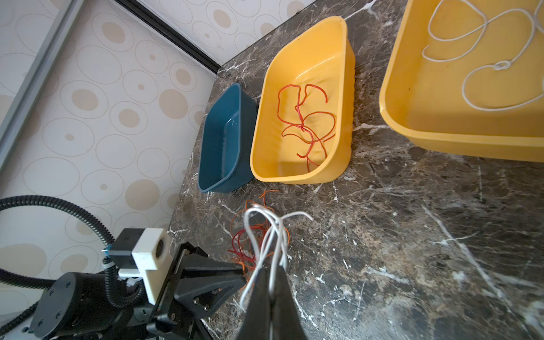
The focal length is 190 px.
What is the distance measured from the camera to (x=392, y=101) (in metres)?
0.202

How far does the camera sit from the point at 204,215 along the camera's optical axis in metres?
0.520

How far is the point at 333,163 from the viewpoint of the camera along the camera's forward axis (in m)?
0.231

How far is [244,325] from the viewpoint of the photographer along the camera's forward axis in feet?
0.201

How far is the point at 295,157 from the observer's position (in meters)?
0.341

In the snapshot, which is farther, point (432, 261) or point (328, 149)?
point (328, 149)

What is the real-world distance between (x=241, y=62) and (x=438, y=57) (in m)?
0.550

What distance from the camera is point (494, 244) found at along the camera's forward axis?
6.31 inches

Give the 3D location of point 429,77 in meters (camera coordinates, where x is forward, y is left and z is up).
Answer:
(0.226, -0.187, 0.101)

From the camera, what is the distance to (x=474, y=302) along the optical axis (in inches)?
6.27

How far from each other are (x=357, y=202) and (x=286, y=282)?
0.197m

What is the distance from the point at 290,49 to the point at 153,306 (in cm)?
42.3

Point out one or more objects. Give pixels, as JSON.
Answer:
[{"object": "white cable", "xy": [264, 229]}]

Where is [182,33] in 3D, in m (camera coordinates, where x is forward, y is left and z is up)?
(0.708, 0.334, 0.470)

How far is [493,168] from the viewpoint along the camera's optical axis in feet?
0.567

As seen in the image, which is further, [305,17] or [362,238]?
[305,17]

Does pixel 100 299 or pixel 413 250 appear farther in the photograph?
pixel 100 299

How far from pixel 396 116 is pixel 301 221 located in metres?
0.184
